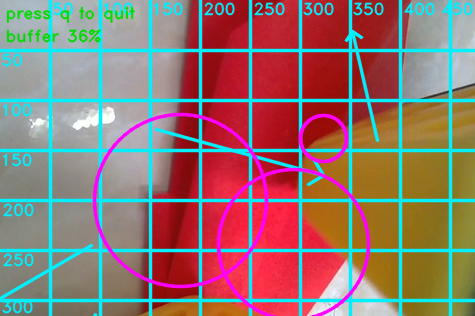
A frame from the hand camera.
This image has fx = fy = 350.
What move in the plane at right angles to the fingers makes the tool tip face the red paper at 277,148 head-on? right: 2.1 centimeters; up: 3.9 centimeters
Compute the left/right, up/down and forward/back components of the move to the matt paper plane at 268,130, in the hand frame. right: 1.8 centimeters; up: 4.4 centimeters; forward: 2.3 centimeters
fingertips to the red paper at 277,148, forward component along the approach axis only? 2.3 centimeters
